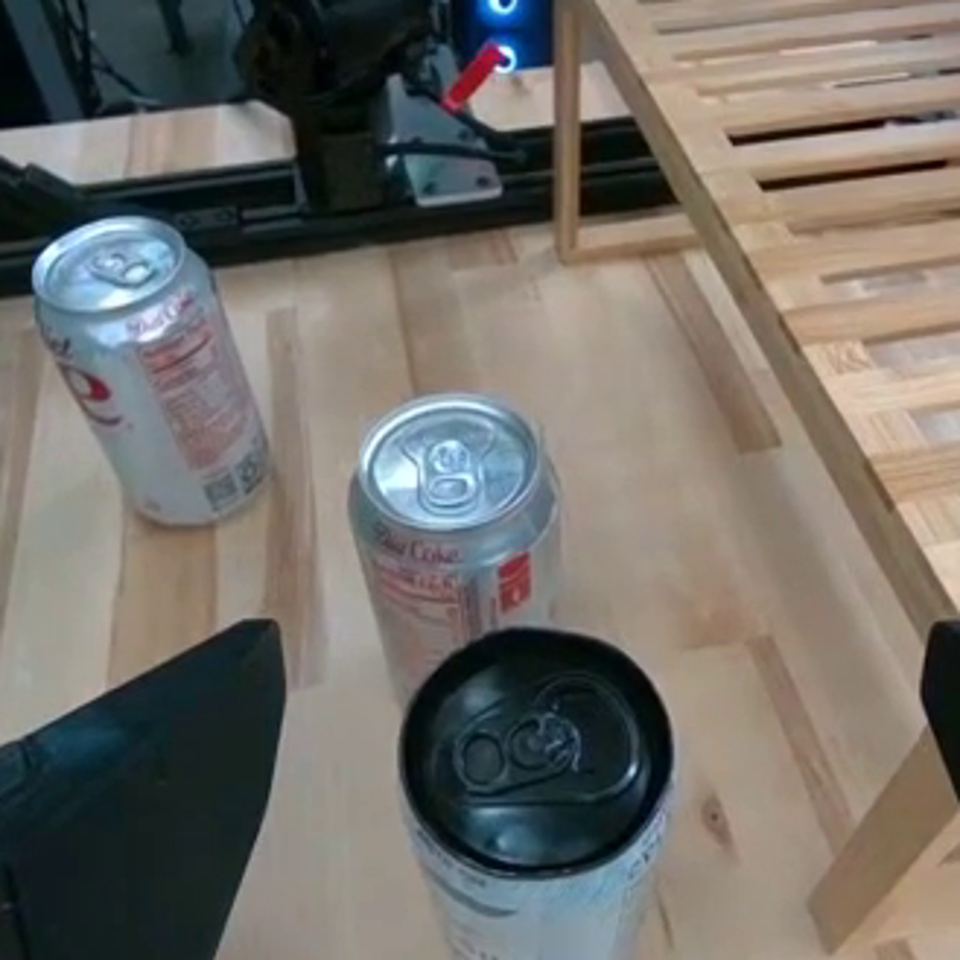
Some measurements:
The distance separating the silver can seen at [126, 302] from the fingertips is 29.0 centimetres.
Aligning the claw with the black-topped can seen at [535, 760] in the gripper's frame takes 1.2 centimetres to the left and 5.6 centimetres down.
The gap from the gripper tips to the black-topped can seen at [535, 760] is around 8.4 centimetres.
